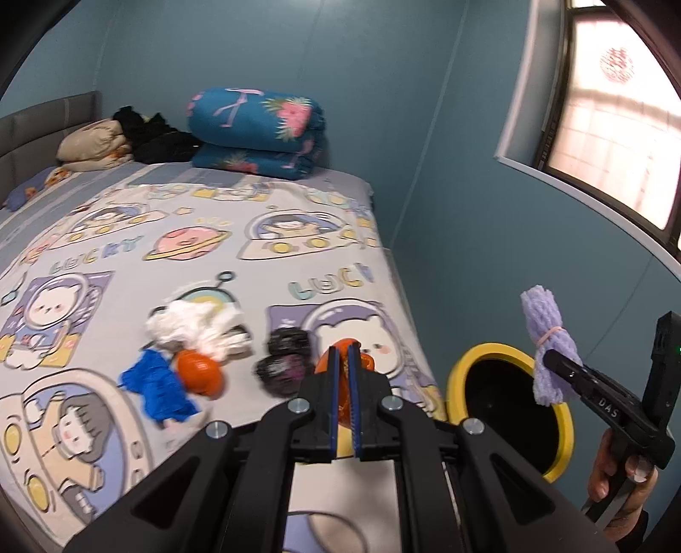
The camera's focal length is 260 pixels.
**Question:** Of the spot at pixel <264, 375> and the spot at pixel <204, 232>, which is a longer way from the camera?
A: the spot at pixel <204, 232> B: the spot at pixel <264, 375>
**Answer:** A

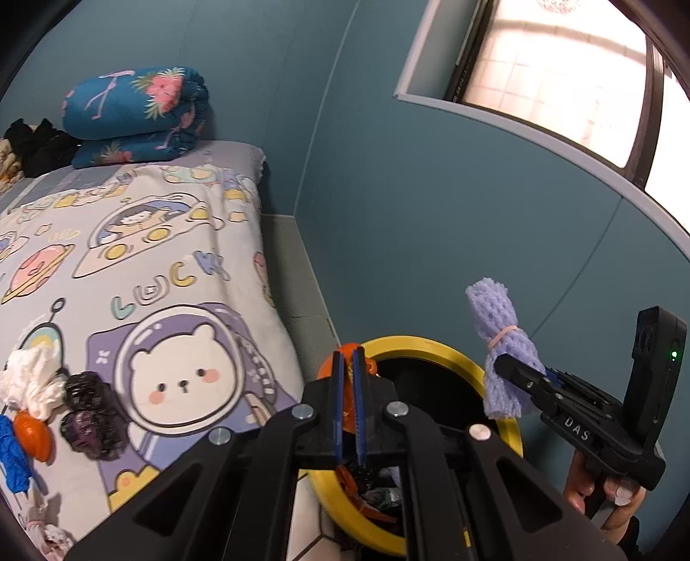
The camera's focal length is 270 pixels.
**Question:** Of the spot at pixel <499, 158> and the spot at pixel <315, 158>, which is a longer way from the camera?
A: the spot at pixel <499, 158> B: the spot at pixel <315, 158>
**Answer:** B

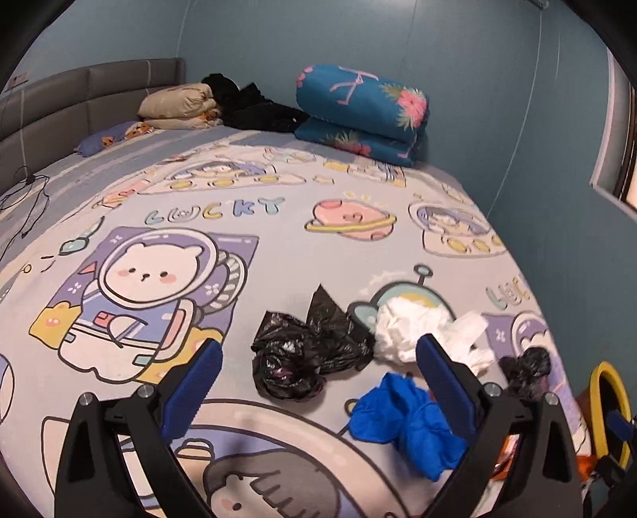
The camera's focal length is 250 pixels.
**Question:** Of the spot at pixel <479, 243> and the spot at pixel <354, 302>, which is a longer way from the camera?
A: the spot at pixel <354, 302> B: the spot at pixel <479, 243>
**Answer:** B

